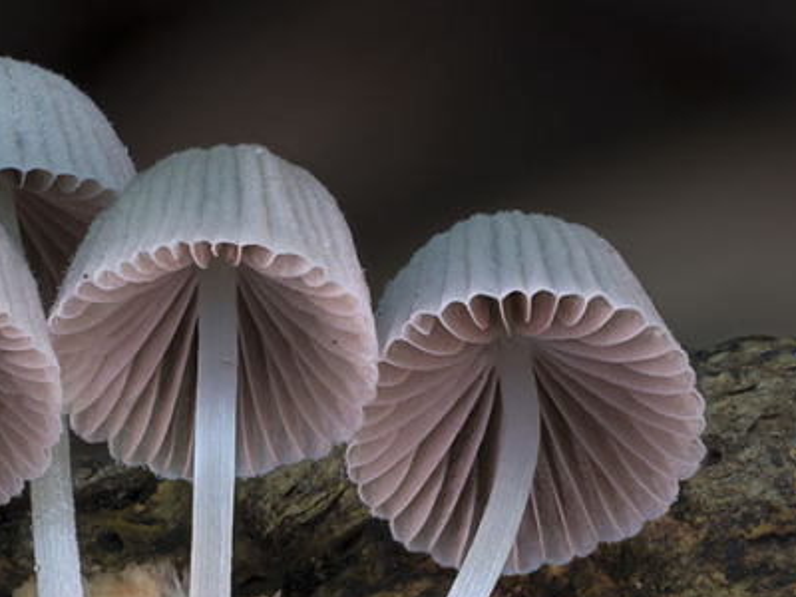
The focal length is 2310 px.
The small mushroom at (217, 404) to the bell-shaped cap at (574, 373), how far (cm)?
1.4 centimetres

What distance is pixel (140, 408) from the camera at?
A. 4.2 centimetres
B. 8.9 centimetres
B

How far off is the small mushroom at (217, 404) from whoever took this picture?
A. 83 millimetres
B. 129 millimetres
A

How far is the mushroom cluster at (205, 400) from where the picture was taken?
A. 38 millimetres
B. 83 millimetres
B

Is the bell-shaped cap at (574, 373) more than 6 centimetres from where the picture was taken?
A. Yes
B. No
A

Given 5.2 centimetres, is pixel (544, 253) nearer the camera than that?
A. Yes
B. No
B

